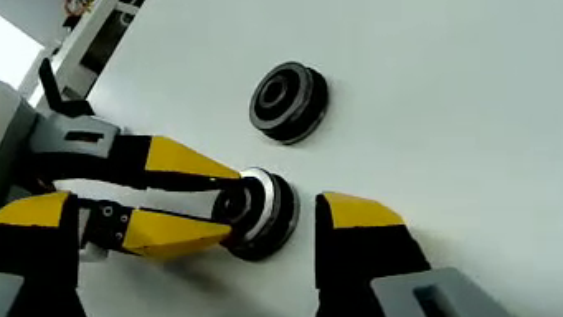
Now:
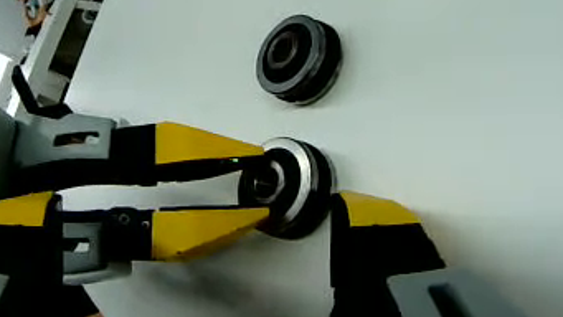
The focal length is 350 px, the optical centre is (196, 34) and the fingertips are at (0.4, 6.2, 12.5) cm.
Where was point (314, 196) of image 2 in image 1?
[272, 223]
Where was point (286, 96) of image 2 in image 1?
[270, 133]
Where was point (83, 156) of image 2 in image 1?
[87, 152]
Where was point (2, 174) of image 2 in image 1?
[15, 153]
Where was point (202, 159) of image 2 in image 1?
[184, 173]
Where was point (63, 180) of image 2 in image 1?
[68, 171]
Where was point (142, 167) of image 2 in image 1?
[134, 171]
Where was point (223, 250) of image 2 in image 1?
[188, 254]
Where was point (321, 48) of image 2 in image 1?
[306, 95]
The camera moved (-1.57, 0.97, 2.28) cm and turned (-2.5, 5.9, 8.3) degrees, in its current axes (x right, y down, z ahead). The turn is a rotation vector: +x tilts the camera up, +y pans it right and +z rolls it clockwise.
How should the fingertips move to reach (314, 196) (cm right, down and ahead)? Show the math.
Match in image 1: (272, 223)
Lens distortion: large, but it mostly cancels out here
With the camera's turn undone = (272, 223) rotated by (2.5, -5.9, -8.3) degrees = (258, 190)
Disparity in x = 258 - 314 = -56 px
Pixels from centre = 258 - 196 = 62 px
Depth = (focal length * move right - pixels from centre * move ahead) / disparity = (350 * (-1.57) - 62 * 2.28) / (-56) = (-549.5 - 141.36) / (-56) = -690.86 / (-56) = 12.3 cm
Right of the camera: about 4.7 cm
Down from the camera: about 6.4 cm
From the fingertips = (right, down, depth) - fingertips = (4.7, 6.4, 12.3) - (0.4, 6.2, 12.5) = (4.3, 0.2, -0.2) cm
Would closing now pinch that exact spot? maybe
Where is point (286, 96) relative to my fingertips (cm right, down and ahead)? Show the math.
Match in image 1: (270, 133)
Lens distortion: small
With the camera's turn undone = (270, 133) rotated by (2.5, -5.9, -8.3) degrees = (245, 106)
Disparity in x = 245 - 286 = -41 px
Pixels from centre = 245 - 196 = 49 px
Depth = (focal length * move right - pixels from centre * move ahead) / disparity = (350 * (-1.57) - 49 * 2.28) / (-41) = (-549.5 - 111.72) / (-41) = -661.22 / (-41) = 16.1 cm
Right of the camera: about 4.3 cm
Down from the camera: about 2.9 cm
From the fingertips = (right, down, depth) - fingertips = (4.3, 2.9, 16.1) - (0.4, 6.2, 12.5) = (3.9, -3.3, 3.6) cm
Would closing now pinch that exact spot? no
